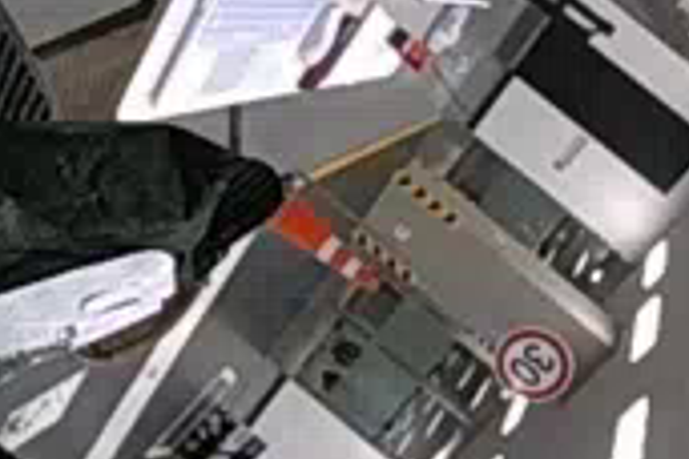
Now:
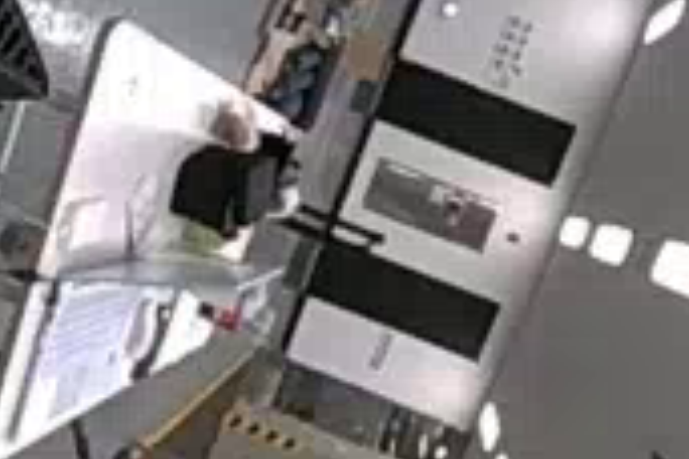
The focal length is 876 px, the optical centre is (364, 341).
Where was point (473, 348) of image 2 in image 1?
[667, 180]
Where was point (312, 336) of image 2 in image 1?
[504, 116]
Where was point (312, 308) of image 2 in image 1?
[514, 87]
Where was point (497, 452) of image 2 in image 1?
[654, 293]
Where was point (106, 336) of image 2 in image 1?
[279, 24]
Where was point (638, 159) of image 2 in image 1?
out of view
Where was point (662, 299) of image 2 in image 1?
out of view
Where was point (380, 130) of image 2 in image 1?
out of view
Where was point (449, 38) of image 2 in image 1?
out of view
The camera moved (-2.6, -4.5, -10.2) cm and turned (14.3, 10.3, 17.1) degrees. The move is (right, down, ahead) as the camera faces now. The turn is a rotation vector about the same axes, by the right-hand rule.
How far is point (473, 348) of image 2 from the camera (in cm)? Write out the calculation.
In image 1: (667, 180)
Lens distortion: small
Corrected for the turn = (667, 180) rotated by (-14.3, -10.3, -17.1) degrees = (471, 346)
Shift in x = 471 - 473 = -2 px, too small to triangulate
Estimated depth: about 960.4 cm
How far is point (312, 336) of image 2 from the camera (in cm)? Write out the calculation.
In image 1: (504, 116)
Lens distortion: small
Corrected for the turn = (504, 116) rotated by (-14.3, -10.3, -17.1) degrees = (307, 331)
Shift in x = 307 - 312 = -5 px, too small to triangulate
Estimated depth: about 960.4 cm
